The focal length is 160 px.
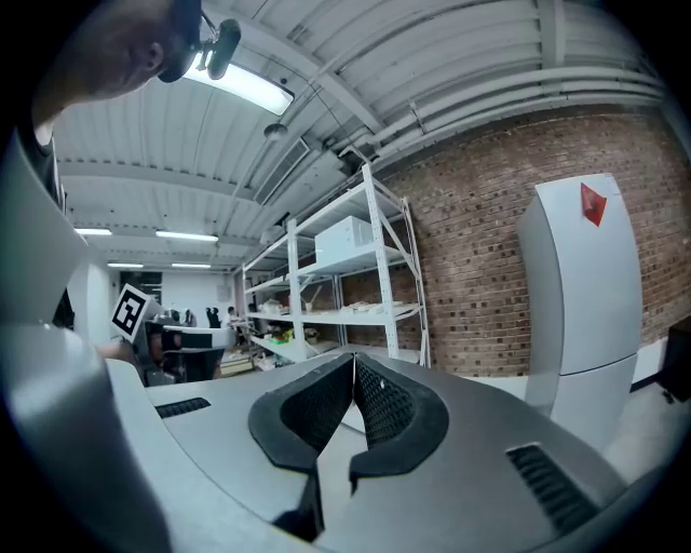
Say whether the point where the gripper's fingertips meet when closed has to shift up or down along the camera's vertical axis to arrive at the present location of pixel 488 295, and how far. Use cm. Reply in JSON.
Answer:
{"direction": "down", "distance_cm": 10.4}

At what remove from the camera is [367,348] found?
5.201ft

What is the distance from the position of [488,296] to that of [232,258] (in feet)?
21.721

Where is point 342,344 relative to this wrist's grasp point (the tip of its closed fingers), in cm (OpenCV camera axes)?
(-11.8, 75.9, 171.9)

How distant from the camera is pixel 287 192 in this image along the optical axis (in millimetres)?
1916

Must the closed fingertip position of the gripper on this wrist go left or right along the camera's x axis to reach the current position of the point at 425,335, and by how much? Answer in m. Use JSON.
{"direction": "right", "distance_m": 0.599}

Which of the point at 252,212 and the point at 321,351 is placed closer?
the point at 321,351

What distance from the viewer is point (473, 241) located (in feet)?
3.646

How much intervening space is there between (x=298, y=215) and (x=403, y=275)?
1939 millimetres

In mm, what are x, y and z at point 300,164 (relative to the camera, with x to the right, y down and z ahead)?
(-585, -1221, 1563)

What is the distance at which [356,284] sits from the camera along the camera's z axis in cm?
183.8

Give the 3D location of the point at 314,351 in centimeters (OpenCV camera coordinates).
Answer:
(-38.2, 75.9, 150.2)

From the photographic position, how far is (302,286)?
5.071 ft

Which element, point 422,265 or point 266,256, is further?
point 266,256

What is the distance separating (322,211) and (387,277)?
0.774 m

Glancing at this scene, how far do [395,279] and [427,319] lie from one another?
47.6 cm

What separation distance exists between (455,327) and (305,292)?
2.022 meters

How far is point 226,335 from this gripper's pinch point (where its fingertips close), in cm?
18.3

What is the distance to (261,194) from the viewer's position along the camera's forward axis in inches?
76.49

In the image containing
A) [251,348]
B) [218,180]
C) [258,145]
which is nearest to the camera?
[258,145]

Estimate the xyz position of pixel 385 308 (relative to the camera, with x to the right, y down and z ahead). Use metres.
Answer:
(0.175, 0.180, 0.857)

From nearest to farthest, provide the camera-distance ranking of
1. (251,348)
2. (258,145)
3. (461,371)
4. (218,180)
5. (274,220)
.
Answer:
(461,371) < (258,145) < (218,180) < (251,348) < (274,220)

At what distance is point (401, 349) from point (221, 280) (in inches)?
276.07

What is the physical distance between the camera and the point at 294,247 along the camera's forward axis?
60.28 inches

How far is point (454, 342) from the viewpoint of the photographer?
117.7 centimetres

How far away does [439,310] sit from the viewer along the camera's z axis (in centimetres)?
127.1

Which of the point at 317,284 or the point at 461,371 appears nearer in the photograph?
the point at 461,371
